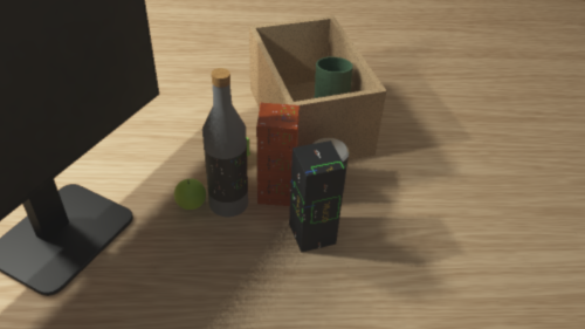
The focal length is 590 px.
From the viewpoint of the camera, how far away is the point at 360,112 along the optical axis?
1.167 metres

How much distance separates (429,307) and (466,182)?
334 millimetres

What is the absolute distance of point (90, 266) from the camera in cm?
102.7

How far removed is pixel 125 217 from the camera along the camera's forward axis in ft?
3.606

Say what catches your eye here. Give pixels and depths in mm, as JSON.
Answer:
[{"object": "bottle", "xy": [225, 150], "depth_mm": 1005}, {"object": "mug", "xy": [330, 80], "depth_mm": 1205}, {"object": "box", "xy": [316, 194], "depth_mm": 967}]

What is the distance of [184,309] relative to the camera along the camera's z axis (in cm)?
96.8

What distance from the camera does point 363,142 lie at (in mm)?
1226

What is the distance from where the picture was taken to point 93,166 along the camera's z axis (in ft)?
3.966

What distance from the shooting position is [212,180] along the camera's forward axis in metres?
1.066

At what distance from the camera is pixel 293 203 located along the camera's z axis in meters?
1.048

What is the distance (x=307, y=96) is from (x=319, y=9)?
429 millimetres

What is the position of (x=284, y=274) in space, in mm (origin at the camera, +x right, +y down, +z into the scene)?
(-13, 194, 1026)

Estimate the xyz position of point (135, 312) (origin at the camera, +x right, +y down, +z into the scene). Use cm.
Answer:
(-25.8, 24.2, 96.3)
